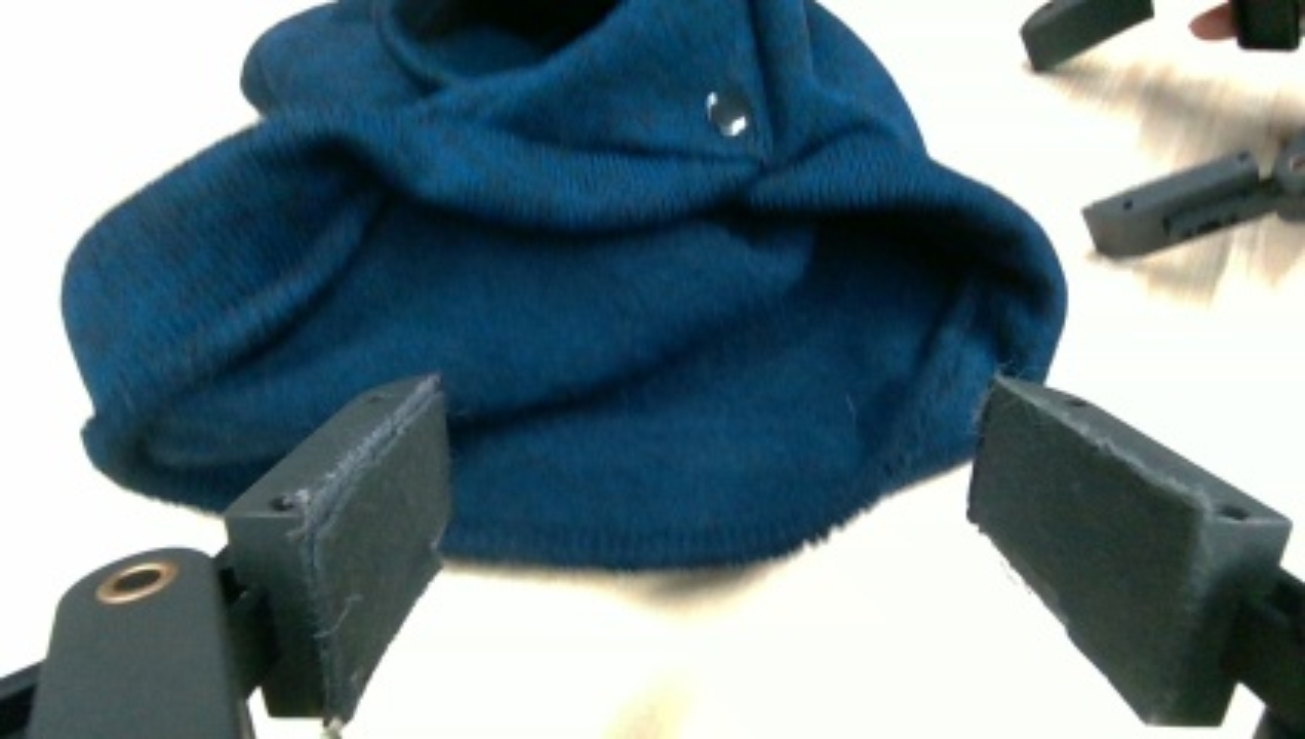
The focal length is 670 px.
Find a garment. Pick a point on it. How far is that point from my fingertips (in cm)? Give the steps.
Where the fingertips would meet: at (709, 414), depth ≈ 11.4 cm
Garment: at (589, 294), depth ≈ 15.0 cm
Forward = object depth − fingertip depth = 15.0 − 11.4 = 3.6 cm
Right of the fingertips ≈ -2.4 cm
Down from the fingertips ≈ -2.4 cm
Distance = √(forward² + right² + down²) = √(3.6² + (-2.4)² + (-2.4)²) = 4.9 cm
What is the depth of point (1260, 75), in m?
0.271
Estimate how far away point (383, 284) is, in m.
0.145
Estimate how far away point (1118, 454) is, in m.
0.071
